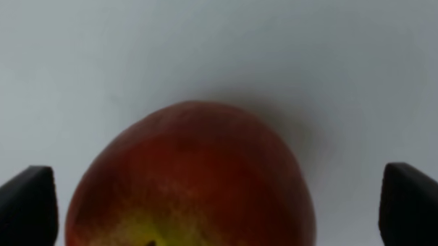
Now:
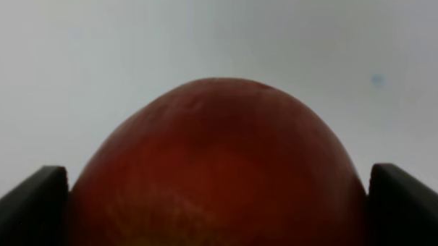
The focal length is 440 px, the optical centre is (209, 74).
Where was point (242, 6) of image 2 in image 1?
[371, 99]
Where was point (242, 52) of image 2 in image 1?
[362, 157]
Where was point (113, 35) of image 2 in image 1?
hidden
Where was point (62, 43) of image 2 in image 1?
[119, 118]
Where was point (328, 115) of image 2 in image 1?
out of view
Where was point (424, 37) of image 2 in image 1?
out of view
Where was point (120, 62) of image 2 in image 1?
hidden
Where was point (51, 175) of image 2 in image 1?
on the gripper
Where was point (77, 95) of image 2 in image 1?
hidden
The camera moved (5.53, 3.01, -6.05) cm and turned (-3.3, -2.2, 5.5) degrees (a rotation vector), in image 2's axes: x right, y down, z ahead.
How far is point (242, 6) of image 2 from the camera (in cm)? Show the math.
In image 1: (371, 99)
Lens distortion: small
Corrected for the turn = (371, 99) rotated by (3.3, 2.2, -5.5) degrees = (391, 57)
Parallax in x = 391 − 242 = 149 px
Pixels from centre = 391 − 209 = 182 px
Depth = (focal length × move right − pixels from centre × move ahead) ÷ parallax = (440 × 5.53 − 182 × (-6.05)) ÷ 149 = (2433.2 − (-1101.1)) ÷ 149 = 3534.3 ÷ 149 = 23.7 cm
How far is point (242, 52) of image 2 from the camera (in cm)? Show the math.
In image 1: (362, 157)
Lens distortion: small
Corrected for the turn = (362, 157) rotated by (3.3, 2.2, -5.5) degrees = (386, 116)
Parallax in x = 386 − 242 = 144 px
Pixels from centre = 386 − 209 = 177 px
Depth = (focal length × move right − pixels from centre × move ahead) ÷ parallax = (440 × 5.53 − 177 × (-6.05)) ÷ 144 = (2433.2 − (-1070.85)) ÷ 144 = 3504.05 ÷ 144 = 24.3 cm
